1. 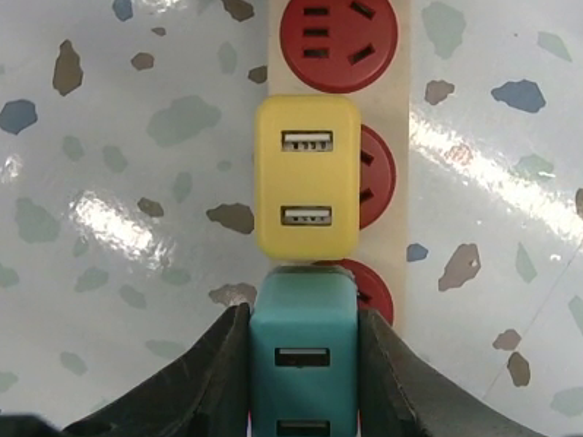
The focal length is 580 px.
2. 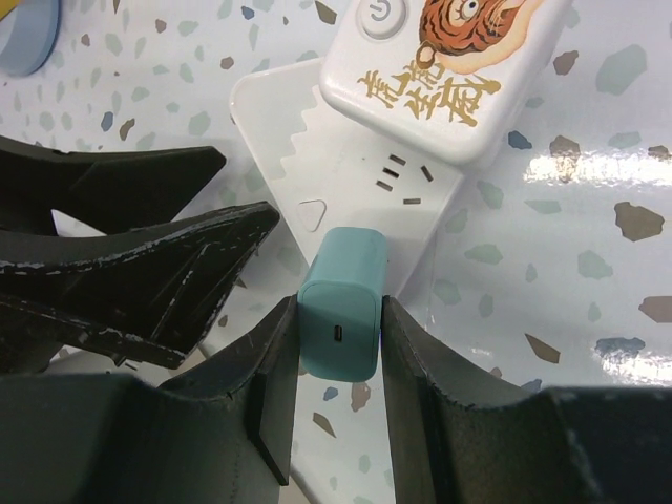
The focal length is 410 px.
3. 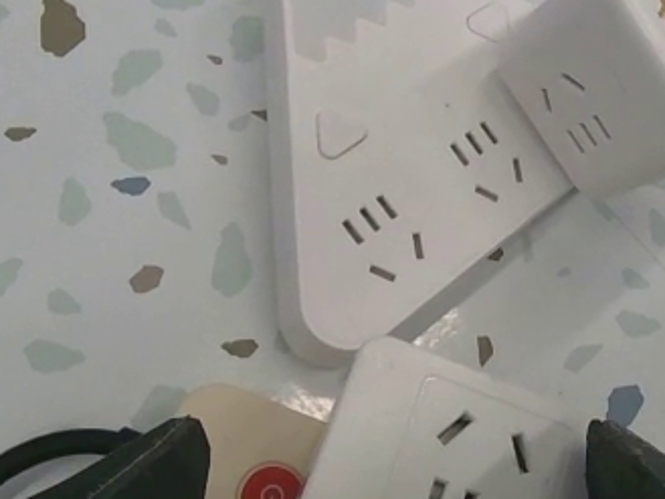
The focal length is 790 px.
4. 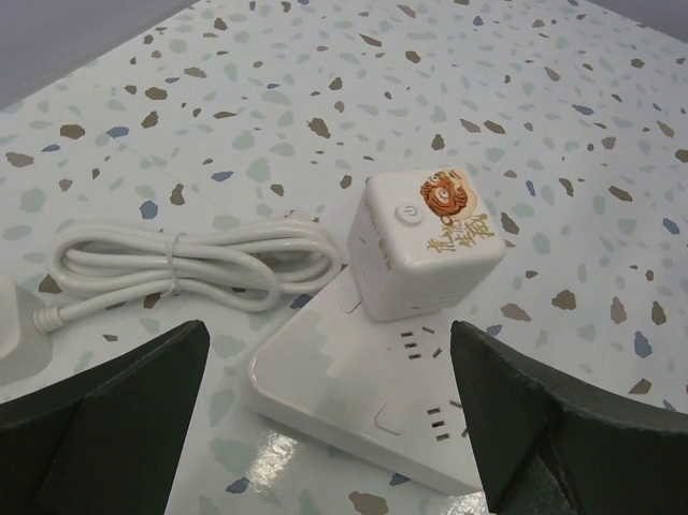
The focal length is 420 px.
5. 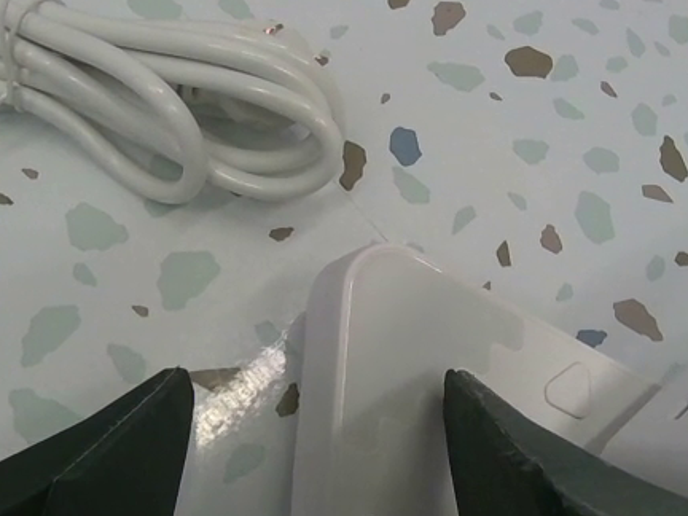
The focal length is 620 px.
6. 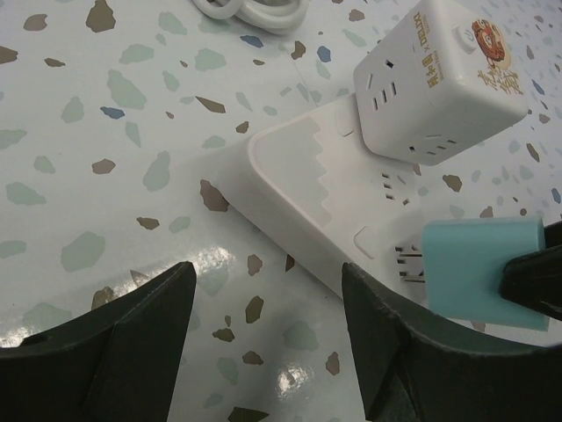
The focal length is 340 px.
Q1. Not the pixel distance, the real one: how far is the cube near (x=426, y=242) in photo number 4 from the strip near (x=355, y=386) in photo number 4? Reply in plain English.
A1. The direct distance between the cube near (x=426, y=242) in photo number 4 and the strip near (x=355, y=386) in photo number 4 works out to 3.1 in.

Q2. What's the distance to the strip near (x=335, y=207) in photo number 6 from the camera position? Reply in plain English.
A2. The estimated depth of the strip near (x=335, y=207) in photo number 6 from the camera is 6.3 in.

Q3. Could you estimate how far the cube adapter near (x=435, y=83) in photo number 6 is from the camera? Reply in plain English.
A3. The camera is separated from the cube adapter near (x=435, y=83) in photo number 6 by 5.5 in.

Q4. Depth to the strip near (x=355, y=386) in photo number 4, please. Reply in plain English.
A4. From where the picture was taken, the strip near (x=355, y=386) in photo number 4 is about 8.0 in away.

